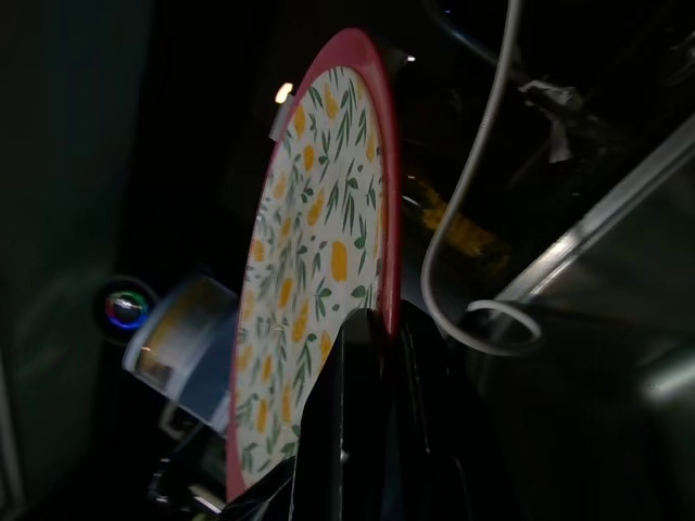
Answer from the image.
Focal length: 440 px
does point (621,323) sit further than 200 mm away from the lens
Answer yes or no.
Yes
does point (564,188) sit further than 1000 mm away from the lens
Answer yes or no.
No
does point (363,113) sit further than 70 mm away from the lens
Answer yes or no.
Yes
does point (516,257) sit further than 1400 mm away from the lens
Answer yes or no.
No
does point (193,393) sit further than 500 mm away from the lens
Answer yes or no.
Yes
